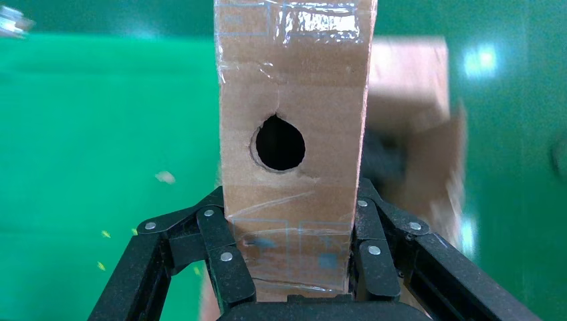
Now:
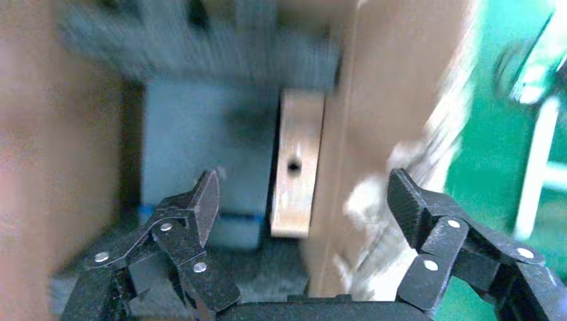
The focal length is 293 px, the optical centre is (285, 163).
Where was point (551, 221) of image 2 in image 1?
out of view
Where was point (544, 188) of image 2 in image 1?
out of view
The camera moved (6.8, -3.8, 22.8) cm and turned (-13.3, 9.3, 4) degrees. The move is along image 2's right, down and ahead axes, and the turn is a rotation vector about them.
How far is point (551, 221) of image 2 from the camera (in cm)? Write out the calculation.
Same point in image 1: out of view, so can't triangulate
Depth by eye ≈ 43.1 cm
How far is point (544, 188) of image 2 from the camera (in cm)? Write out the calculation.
Same point in image 1: out of view, so can't triangulate
Depth by eye ≈ 41.4 cm
